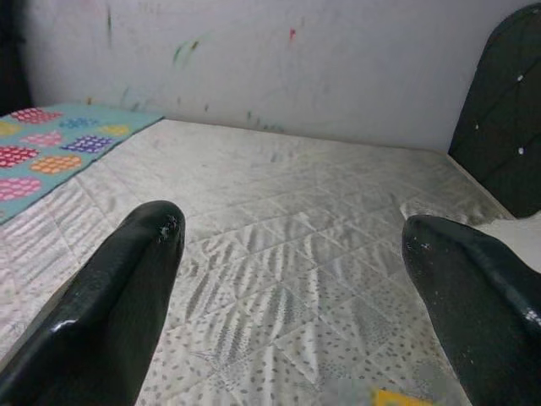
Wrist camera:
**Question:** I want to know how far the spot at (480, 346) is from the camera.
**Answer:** About 6.9cm.

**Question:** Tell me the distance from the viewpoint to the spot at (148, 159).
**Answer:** Around 109.5cm.

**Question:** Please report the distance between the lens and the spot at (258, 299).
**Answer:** I'd estimate 60.0cm.

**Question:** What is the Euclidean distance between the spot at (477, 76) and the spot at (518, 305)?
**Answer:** Close to 149.3cm.

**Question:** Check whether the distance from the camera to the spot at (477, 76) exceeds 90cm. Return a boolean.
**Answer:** True

